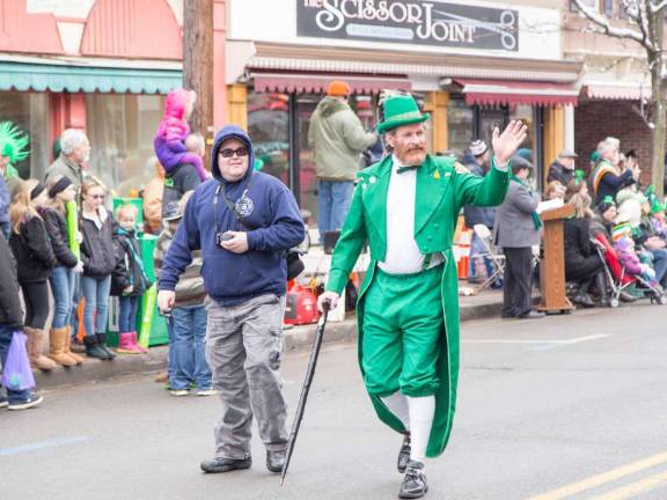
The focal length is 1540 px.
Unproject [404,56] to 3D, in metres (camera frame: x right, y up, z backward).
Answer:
(1.06, 2.88, -22.89)

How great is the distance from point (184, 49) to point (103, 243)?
2.60 metres

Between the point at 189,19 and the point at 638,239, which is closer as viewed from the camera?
the point at 189,19

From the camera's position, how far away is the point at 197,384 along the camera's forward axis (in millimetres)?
11293

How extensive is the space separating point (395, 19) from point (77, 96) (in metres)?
6.09

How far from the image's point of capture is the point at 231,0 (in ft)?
67.5

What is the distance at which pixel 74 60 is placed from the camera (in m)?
18.5

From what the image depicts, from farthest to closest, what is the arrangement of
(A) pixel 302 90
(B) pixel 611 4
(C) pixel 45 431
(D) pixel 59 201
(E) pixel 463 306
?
(B) pixel 611 4, (A) pixel 302 90, (E) pixel 463 306, (D) pixel 59 201, (C) pixel 45 431

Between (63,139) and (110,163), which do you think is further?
(110,163)

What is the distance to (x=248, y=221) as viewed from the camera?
27.0 ft

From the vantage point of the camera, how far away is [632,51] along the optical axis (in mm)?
28745

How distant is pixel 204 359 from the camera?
11.3 meters

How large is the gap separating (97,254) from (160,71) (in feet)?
24.5

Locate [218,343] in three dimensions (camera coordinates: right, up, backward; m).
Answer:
(-0.62, -0.50, -8.25)

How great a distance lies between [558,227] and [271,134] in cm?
590

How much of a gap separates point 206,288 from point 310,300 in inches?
265

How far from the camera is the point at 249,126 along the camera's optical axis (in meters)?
21.3

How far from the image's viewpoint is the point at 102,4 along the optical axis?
62.4ft

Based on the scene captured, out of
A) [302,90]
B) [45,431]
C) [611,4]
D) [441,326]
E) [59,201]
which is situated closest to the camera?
[441,326]

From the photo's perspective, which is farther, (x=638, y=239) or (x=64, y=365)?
(x=638, y=239)

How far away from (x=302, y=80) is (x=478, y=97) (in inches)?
158

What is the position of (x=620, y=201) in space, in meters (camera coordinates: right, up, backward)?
(3.49, 0.58, -18.77)

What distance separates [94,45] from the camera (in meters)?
18.9
